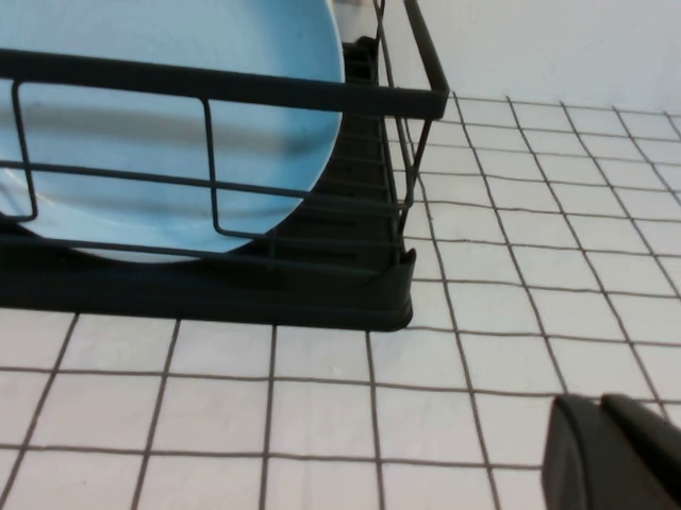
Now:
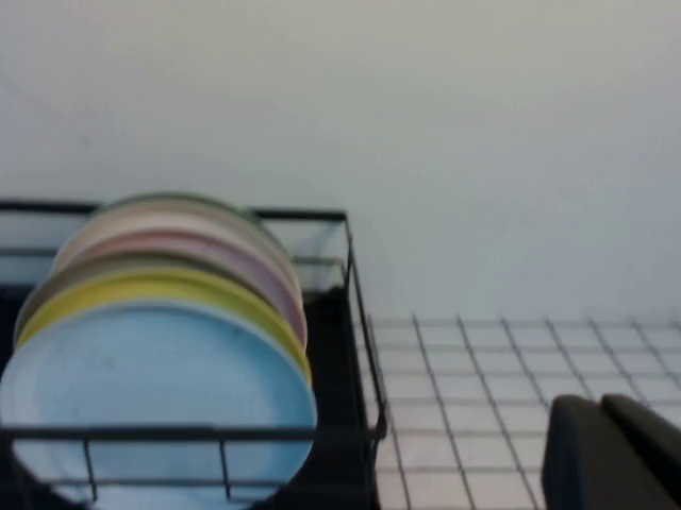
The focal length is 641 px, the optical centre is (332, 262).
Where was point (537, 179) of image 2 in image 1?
out of view
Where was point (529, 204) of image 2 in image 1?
out of view
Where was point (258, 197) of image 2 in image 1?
out of view
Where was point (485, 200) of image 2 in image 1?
out of view
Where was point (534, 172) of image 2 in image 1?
out of view
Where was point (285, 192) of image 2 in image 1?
out of view
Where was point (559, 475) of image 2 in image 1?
on the gripper
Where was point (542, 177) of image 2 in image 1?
out of view
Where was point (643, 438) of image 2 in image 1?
on the gripper
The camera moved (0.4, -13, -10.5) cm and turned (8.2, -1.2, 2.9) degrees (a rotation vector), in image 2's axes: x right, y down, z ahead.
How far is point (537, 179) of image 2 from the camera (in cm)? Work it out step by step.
Match in image 1: out of view, so can't triangulate
Depth by eye ≈ 58.8 cm
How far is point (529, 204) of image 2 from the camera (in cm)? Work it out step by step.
Match in image 1: out of view, so can't triangulate
Depth by eye ≈ 60.4 cm
